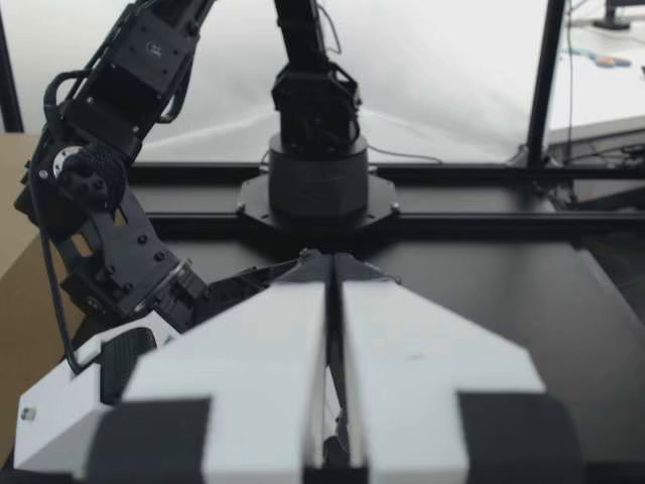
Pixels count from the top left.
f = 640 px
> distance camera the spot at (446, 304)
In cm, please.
64.1
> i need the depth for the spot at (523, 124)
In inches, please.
37.4
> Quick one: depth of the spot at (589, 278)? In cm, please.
68.7
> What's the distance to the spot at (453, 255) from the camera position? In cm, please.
72.7
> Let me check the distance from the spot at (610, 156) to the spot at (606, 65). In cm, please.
59.0
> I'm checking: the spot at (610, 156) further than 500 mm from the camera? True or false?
true
